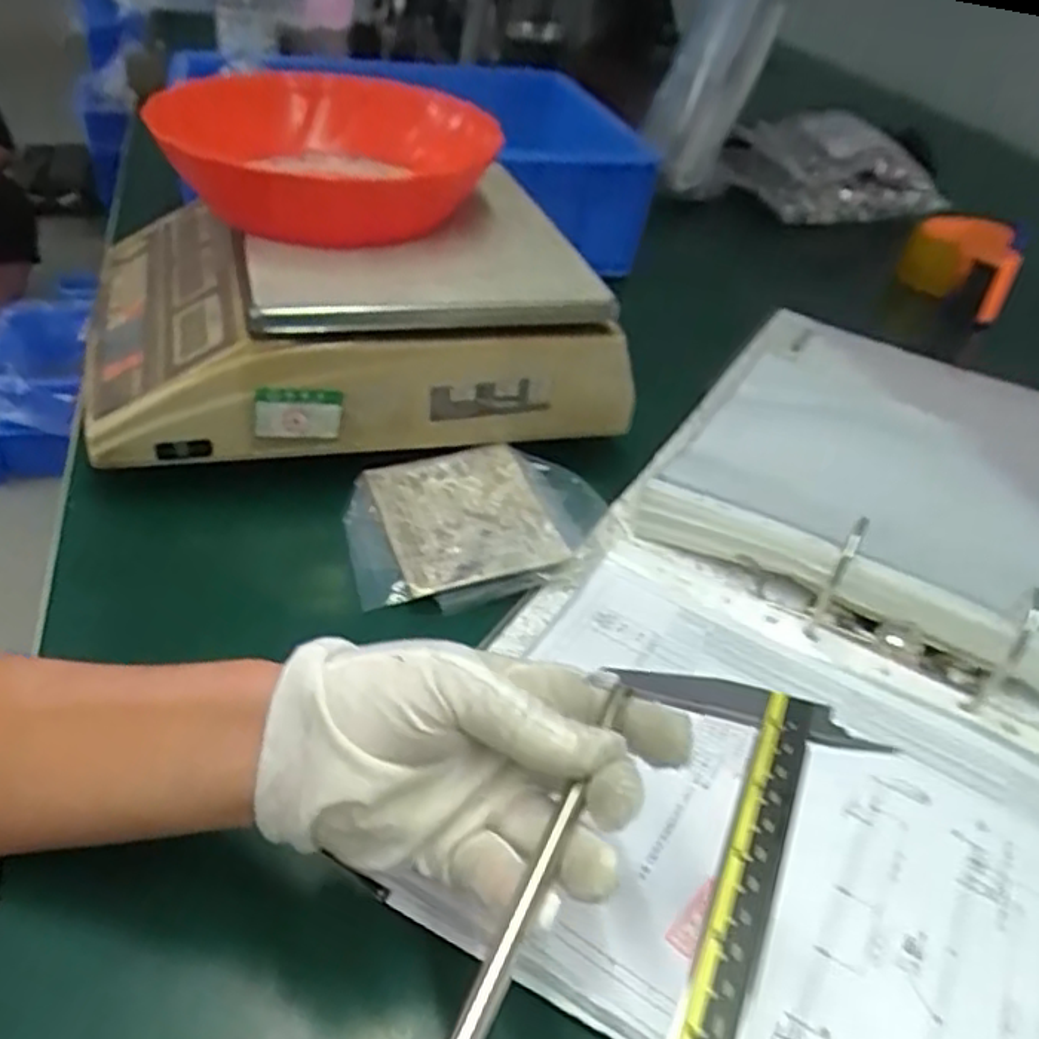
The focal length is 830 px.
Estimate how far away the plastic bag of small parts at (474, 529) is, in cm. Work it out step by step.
Edges: (349, 557), (607, 504)
Actual span ≈ 15.3 cm
Span in pixels = √((607 - 349)² + (557 - 504)²) = 263 px
Distance = focal length × actual span / span in pixels = 830 × 15.3 / 263 = 48.3 cm
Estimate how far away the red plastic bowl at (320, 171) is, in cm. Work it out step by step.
Edges: (141, 119), (502, 144)
Actual span ≈ 22.0 cm
Span in pixels = √((502 - 141)² + (144 - 119)²) = 362 px
Distance = focal length × actual span / span in pixels = 830 × 22.0 / 362 = 50.4 cm
